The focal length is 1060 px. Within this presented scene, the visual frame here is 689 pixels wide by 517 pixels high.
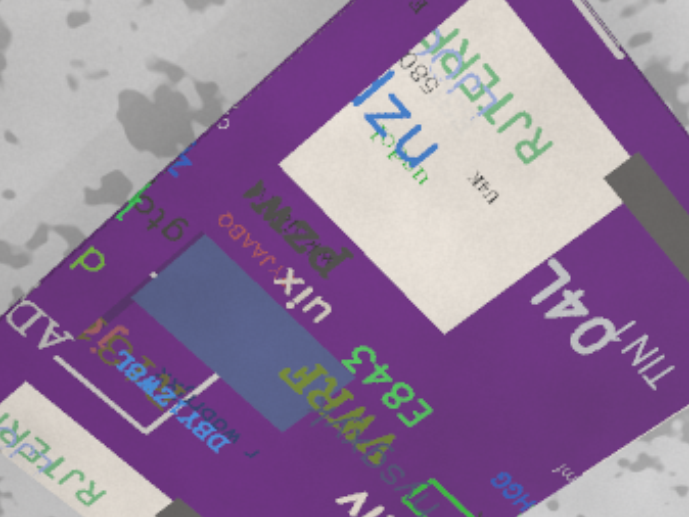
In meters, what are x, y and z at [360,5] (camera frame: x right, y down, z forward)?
(0.004, -0.048, 0.207)

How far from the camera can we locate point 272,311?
0.780 feet

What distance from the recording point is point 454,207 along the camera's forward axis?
0.727ft

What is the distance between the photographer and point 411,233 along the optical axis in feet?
0.740

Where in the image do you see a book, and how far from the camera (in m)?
(385, 299), 0.233 m

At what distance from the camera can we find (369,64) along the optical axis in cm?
21.1

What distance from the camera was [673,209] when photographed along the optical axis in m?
0.215

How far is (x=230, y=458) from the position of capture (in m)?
0.257

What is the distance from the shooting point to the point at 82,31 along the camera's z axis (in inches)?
8.91

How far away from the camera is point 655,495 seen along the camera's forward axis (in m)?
0.258
